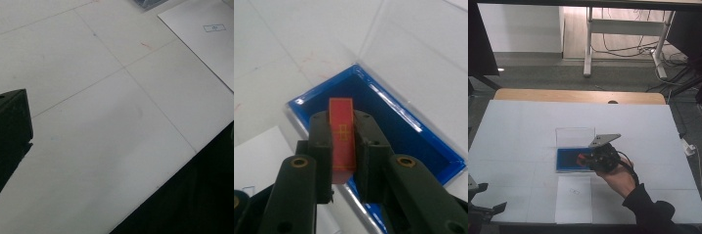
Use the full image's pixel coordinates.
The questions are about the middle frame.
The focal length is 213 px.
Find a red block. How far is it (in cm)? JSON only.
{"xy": [341, 136], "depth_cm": 9.1}
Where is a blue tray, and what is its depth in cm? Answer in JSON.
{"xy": [407, 132], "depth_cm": 17.5}
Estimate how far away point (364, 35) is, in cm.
26.5
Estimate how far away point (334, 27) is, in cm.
27.7
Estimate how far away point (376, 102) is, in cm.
19.3
